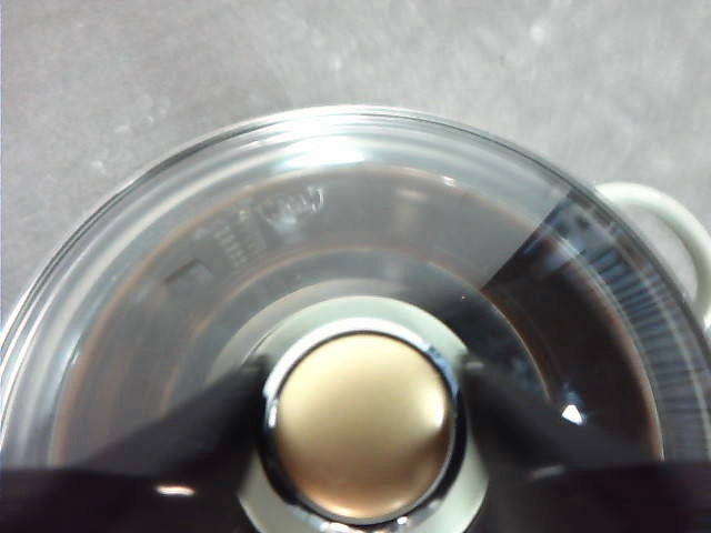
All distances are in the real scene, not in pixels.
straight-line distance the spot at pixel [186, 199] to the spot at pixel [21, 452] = 3.8 inches
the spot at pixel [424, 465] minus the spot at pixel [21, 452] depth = -2.3 inches
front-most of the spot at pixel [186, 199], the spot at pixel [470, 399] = the spot at pixel [470, 399]
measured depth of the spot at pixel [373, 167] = 7.3 inches
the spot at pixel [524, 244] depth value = 7.6 inches
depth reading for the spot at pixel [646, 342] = 7.1 inches
